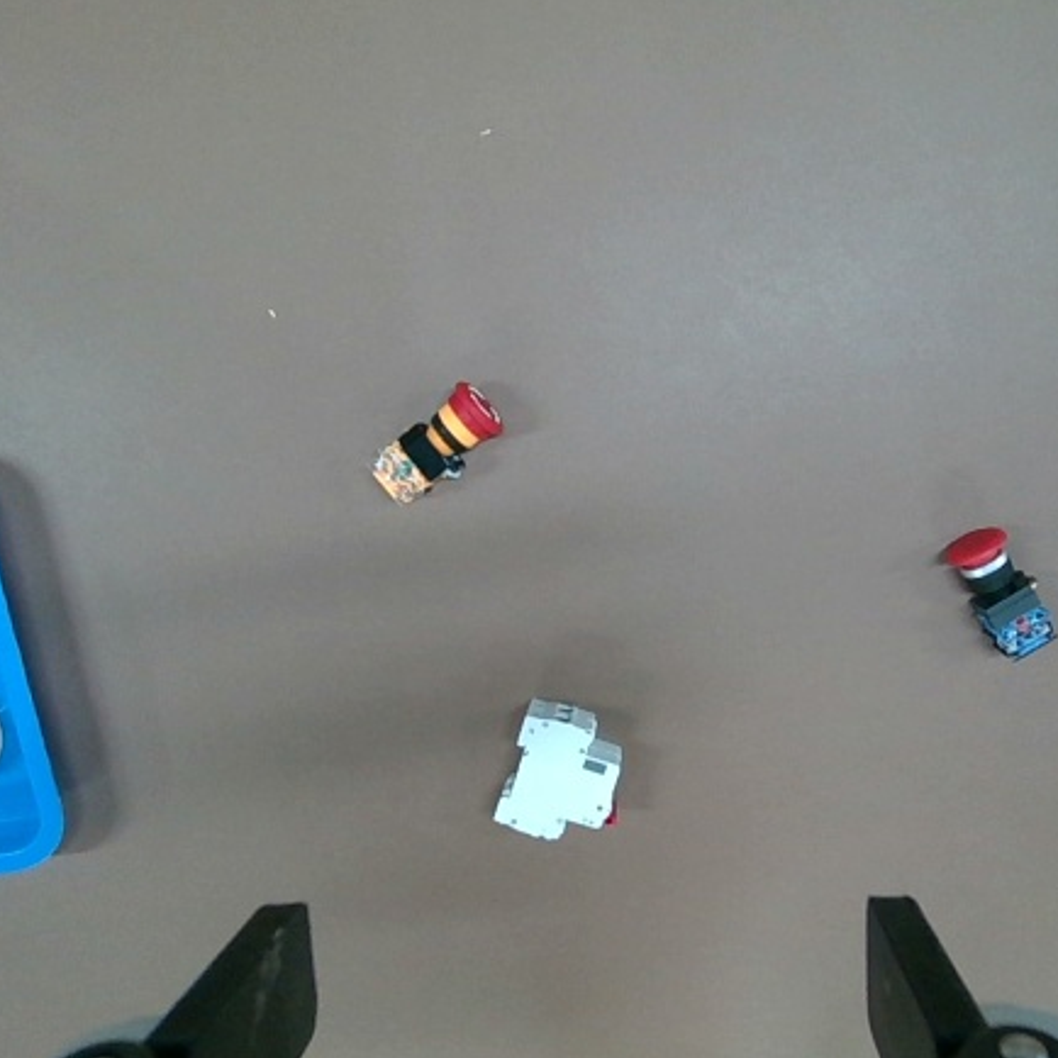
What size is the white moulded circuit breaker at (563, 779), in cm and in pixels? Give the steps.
Actual span: about 8.1 cm
Edges: (546, 837), (585, 711)
Span in pixels = sqrt((585 - 546)^2 + (837 - 711)^2) = 132 px
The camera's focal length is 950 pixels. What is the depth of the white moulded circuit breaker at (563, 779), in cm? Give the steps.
Depth = focal length * actual span / span in pixels = 950 * 8.1 / 132 = 58.3 cm
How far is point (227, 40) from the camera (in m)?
0.536
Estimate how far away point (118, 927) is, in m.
0.638
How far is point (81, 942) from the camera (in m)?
0.640
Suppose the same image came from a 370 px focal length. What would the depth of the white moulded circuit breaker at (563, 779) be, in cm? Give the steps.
Depth = focal length * actual span / span in pixels = 370 * 8.1 / 132 = 22.7 cm
